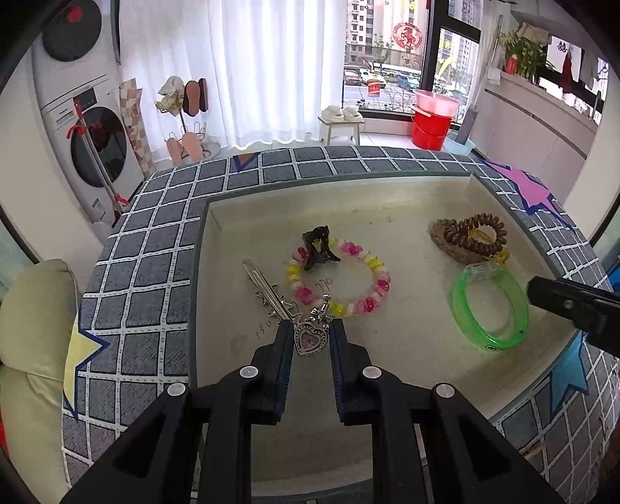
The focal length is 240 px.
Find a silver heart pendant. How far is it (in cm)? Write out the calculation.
Position in the image: (310, 338)
Edge pixels: (308, 321), (313, 353)
Size in pixels = sqrt((313 - 308)**2 + (353 - 321)**2) = 32 px
Real size ~ 2.0 cm
Distance from the camera = focal length * real size / size in pixels = 240 * 2.0 / 32 = 15.0 cm
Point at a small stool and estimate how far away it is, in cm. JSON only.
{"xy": [321, 119], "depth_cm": 137.3}
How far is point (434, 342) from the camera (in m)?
0.137
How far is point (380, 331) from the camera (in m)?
0.144
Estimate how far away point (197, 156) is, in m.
1.381
